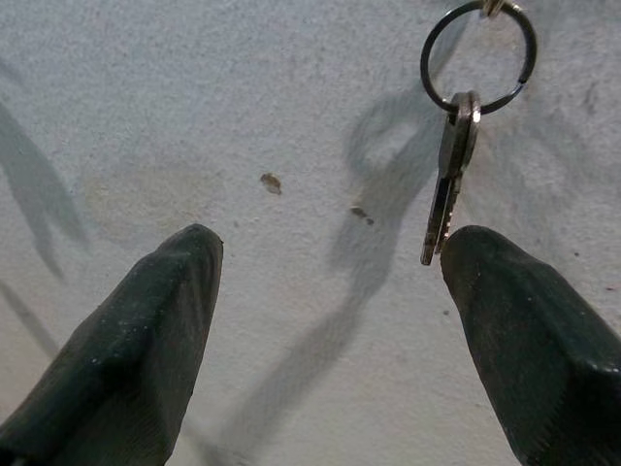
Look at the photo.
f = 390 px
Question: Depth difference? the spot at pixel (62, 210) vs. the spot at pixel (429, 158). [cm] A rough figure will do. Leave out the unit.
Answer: 7

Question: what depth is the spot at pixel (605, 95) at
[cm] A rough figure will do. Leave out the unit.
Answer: 9

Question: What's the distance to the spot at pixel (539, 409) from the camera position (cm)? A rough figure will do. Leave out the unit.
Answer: 6

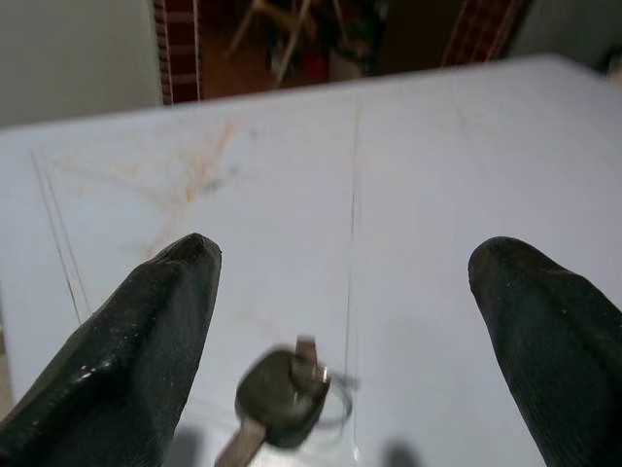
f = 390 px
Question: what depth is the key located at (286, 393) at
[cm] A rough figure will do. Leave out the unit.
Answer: 16

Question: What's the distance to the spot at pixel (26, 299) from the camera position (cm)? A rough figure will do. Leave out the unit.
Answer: 18

